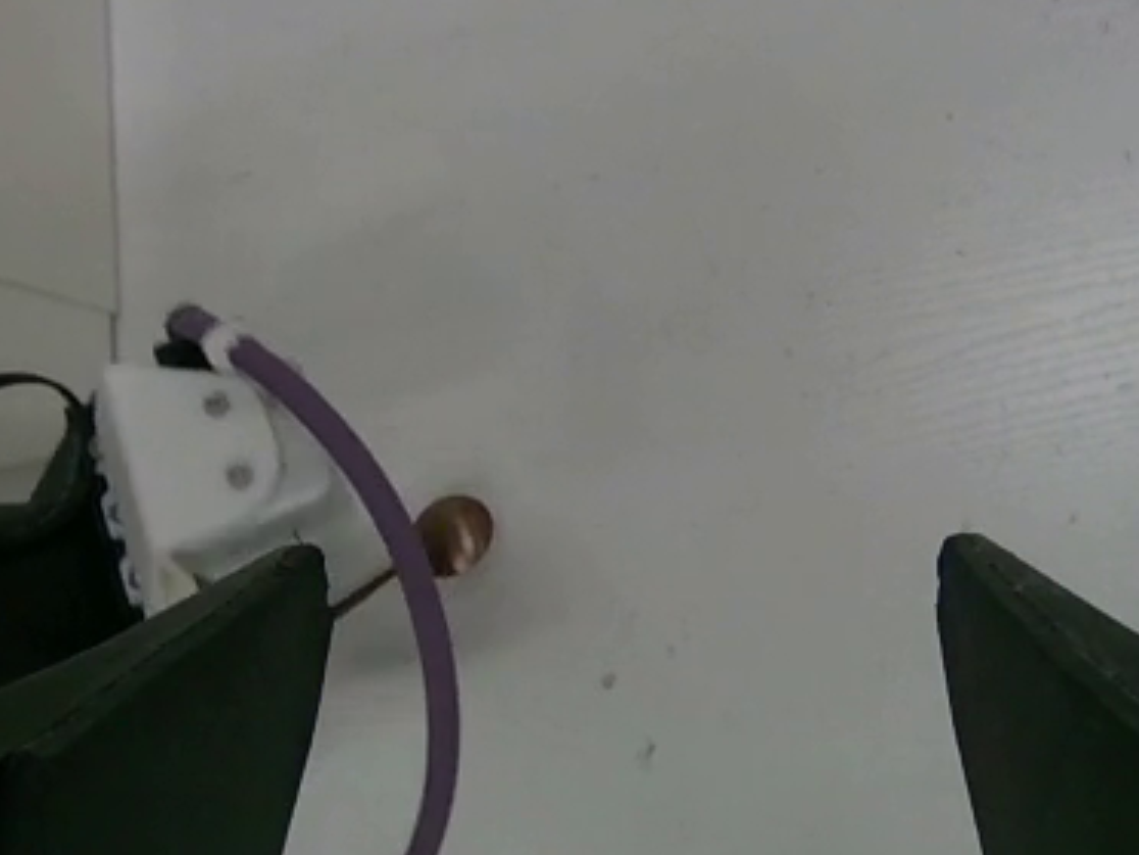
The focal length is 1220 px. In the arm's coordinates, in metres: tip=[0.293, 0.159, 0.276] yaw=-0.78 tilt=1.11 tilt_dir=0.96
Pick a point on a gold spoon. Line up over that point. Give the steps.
Gold spoon: pixel (460, 525)
Going straight down, the gripper lands at: (920, 624)
Error right in the picture ~ -0.153 m
Error up in the picture ~ 0.037 m
Picture right, in the arm's axes = (cos(yaw), sin(yaw)) = (cos(-0.78), sin(-0.78)) = (0.711, -0.703)
Picture up, in the arm's axes = (-sin(yaw), cos(yaw)) = (0.703, 0.711)
Move = error right * picture right + error up * picture up = -0.153 * (0.711, -0.703) + 0.037 * (0.703, 0.711) = (-0.083, 0.134) m
New position = tip + move = (0.293, 0.159) + (-0.083, 0.134) = (0.210, 0.293) m
Length of the move = sqrt((-0.083)**2 + 0.134**2) = 0.158 m
Lined up already (within 0.02 m)? 0.158 >= 0.02, so no
